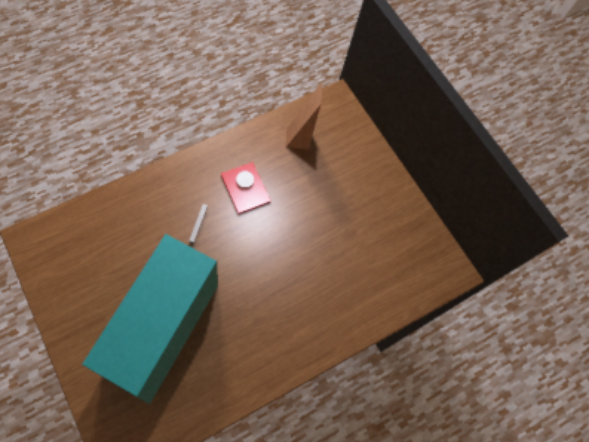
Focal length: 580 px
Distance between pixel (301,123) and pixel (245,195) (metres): 0.177
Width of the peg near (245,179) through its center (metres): 0.035
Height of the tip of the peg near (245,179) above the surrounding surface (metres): 0.010
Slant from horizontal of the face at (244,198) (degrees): 0
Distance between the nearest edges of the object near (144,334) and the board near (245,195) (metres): 0.143
